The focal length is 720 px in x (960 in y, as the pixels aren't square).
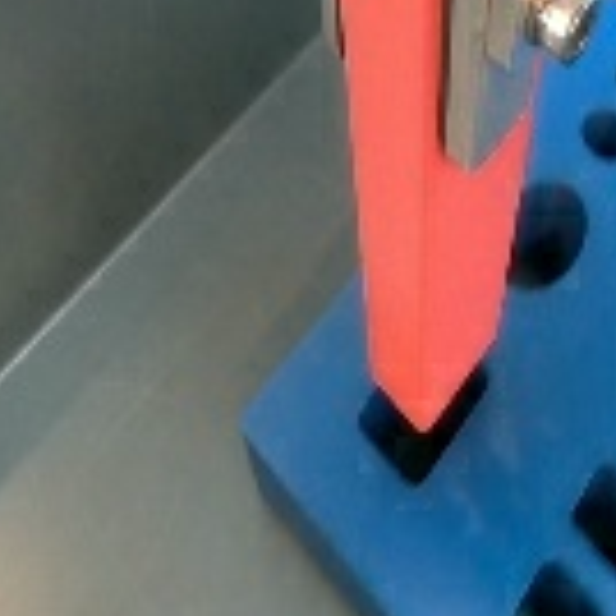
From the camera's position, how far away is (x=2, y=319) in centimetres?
32.3

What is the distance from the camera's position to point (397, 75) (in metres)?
0.13

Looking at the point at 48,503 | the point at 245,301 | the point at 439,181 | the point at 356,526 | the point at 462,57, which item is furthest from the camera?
the point at 245,301

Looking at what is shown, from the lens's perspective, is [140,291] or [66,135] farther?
[140,291]

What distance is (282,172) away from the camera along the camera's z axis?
1.181ft

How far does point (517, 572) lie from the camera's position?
0.756 feet

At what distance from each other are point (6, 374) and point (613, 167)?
0.884ft

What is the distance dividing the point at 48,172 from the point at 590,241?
225mm

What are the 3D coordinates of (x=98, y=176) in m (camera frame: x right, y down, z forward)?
(-0.093, -0.045, 0.329)

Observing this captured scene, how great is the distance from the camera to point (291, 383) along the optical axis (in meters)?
0.26

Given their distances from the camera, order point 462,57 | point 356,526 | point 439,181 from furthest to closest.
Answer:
point 356,526 > point 439,181 > point 462,57

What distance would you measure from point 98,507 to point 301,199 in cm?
13.7

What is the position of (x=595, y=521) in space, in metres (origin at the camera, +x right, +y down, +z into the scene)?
(0.108, 0.060, 0.266)

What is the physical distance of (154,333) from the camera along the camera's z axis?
33.2 centimetres

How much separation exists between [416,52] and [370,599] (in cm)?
15.6

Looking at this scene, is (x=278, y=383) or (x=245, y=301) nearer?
(x=278, y=383)

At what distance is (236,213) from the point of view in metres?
0.35

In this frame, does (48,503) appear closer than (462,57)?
No

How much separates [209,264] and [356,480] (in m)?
0.13

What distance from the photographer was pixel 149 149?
34.4 cm

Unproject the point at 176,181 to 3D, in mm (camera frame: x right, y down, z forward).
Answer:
(-65, -48, 362)

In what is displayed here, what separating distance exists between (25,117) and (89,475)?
112 mm

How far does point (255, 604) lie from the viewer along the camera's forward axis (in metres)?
0.28
